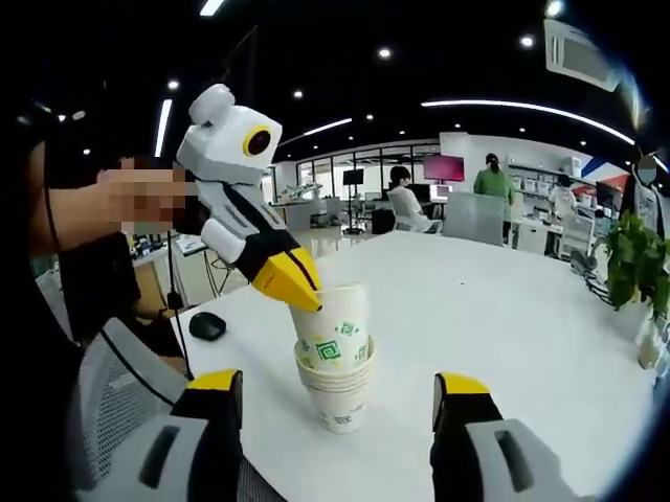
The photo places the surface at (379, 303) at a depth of 19.1 inches.
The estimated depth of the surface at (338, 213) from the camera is 208.1 inches.
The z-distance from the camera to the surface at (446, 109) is 120.2 inches.
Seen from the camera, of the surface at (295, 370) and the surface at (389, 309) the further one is the surface at (389, 309).
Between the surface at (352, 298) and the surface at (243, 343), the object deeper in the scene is the surface at (243, 343).
